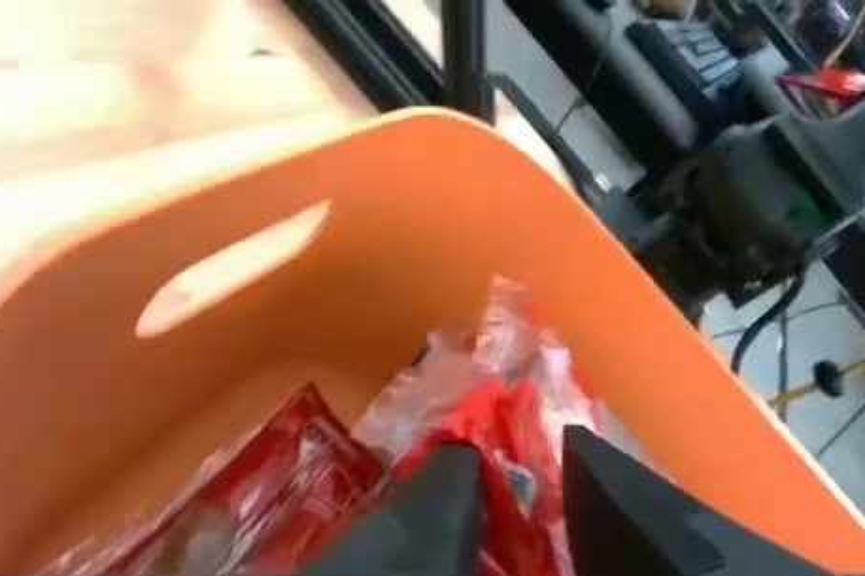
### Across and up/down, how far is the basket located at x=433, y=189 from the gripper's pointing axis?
2.1 centimeters left, 3.5 centimeters up

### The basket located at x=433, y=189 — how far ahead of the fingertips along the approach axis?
9.3 centimeters

